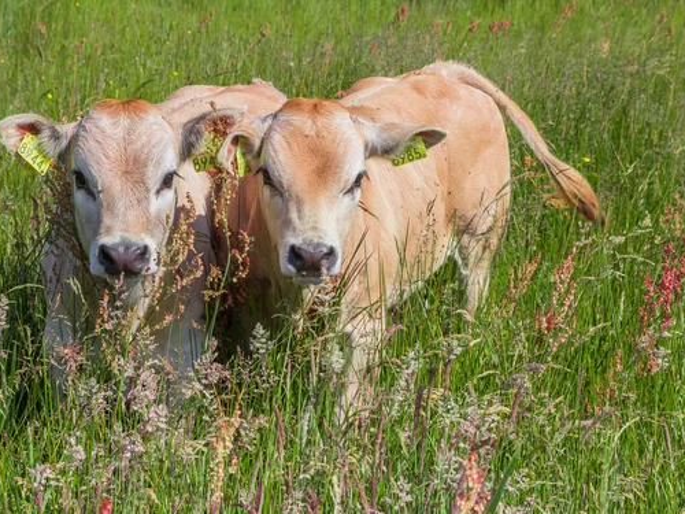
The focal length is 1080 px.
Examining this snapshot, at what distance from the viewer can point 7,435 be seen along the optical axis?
11.0 ft

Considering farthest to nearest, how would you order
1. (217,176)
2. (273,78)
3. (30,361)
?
(273,78)
(217,176)
(30,361)

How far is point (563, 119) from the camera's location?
21.3ft

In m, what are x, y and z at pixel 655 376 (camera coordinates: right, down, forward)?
(1.09, 0.42, 3.76)

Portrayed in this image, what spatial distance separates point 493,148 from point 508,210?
0.42m

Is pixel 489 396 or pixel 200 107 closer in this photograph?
pixel 489 396

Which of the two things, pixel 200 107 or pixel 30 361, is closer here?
pixel 30 361

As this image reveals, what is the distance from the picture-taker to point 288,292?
4.21 metres

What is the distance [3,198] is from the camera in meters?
5.21

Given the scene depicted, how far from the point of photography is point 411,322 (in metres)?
4.12

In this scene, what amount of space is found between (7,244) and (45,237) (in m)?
0.76

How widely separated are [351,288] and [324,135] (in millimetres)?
642

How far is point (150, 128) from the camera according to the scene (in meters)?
3.96

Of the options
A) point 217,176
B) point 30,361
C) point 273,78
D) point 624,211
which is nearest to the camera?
point 30,361

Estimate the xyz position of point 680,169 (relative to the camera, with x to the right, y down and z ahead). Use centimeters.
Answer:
(184, -48, 589)

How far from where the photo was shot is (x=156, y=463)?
2804 millimetres

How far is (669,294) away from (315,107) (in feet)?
5.12

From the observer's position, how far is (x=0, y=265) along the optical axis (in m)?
4.19

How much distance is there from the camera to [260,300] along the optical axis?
172 inches

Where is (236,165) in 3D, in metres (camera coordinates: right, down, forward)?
(-0.42, -0.36, 4.25)

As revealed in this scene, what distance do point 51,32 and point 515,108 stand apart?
3.75 meters

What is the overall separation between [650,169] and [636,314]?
2195 millimetres

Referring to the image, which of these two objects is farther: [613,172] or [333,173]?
[613,172]
